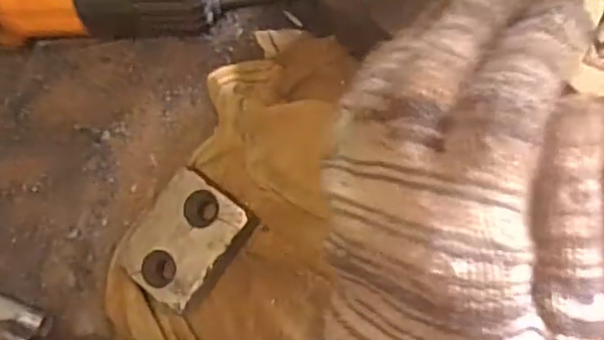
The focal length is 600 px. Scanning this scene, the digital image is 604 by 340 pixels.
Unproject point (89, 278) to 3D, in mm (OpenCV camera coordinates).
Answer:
(-185, 96, 524)

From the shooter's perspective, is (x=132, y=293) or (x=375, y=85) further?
(x=132, y=293)

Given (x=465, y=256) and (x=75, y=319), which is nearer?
(x=465, y=256)

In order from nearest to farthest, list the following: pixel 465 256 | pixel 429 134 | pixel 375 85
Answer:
pixel 465 256 < pixel 429 134 < pixel 375 85

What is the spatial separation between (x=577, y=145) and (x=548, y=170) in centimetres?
1.2

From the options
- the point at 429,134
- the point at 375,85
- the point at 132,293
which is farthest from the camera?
the point at 132,293

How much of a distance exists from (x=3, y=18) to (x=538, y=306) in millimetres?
475

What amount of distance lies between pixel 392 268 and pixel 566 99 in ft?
0.246

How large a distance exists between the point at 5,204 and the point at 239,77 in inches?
9.54

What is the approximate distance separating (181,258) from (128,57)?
0.191 meters

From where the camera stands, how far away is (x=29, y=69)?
1.827 feet

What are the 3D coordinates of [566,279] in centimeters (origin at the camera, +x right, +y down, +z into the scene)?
(8.1, 3.4, 18.0)

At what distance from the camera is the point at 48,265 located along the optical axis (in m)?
0.534

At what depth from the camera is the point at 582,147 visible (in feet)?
0.590

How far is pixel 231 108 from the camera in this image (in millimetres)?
494

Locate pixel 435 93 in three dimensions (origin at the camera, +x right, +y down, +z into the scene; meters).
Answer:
(0.042, -0.024, 0.191)

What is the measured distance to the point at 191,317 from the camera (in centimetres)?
49.0

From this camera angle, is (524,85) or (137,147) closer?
(524,85)

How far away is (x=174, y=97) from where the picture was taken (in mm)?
532

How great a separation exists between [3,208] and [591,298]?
0.504 m

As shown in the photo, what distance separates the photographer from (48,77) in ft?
1.822

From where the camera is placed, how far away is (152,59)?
1.759ft

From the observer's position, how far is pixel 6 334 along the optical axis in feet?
1.552
